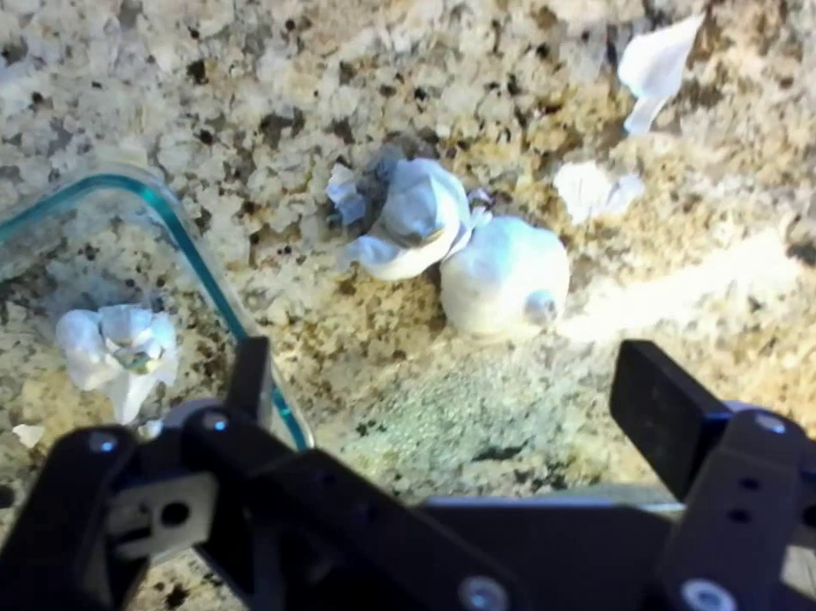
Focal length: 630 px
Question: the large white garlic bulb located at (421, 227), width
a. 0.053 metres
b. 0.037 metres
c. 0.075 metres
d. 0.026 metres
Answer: b

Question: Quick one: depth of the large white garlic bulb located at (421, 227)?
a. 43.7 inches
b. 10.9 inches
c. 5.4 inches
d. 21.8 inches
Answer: b

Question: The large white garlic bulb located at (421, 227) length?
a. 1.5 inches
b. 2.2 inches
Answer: b

